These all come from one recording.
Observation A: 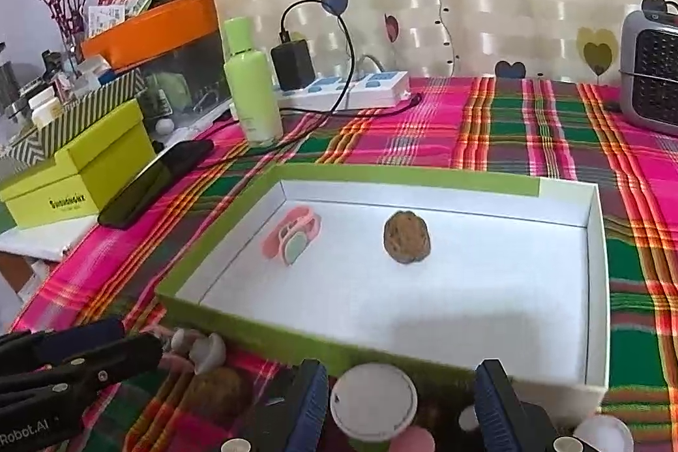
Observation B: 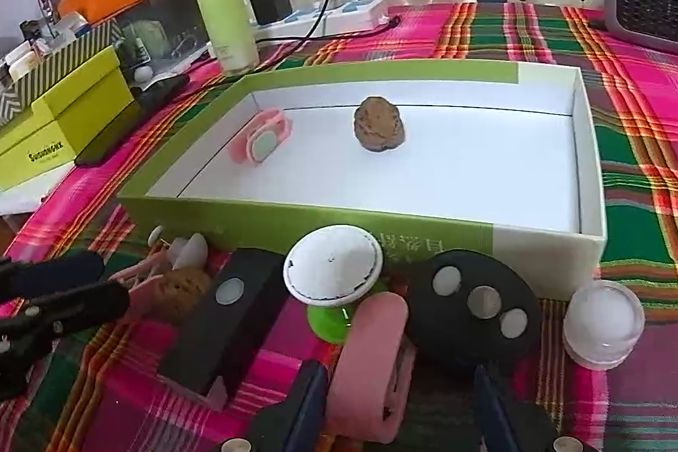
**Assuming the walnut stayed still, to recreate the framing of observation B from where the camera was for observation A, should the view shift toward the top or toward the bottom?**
Toward the bottom.

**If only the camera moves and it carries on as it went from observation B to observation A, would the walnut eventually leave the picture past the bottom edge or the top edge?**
The bottom edge.

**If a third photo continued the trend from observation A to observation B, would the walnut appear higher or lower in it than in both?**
Higher.

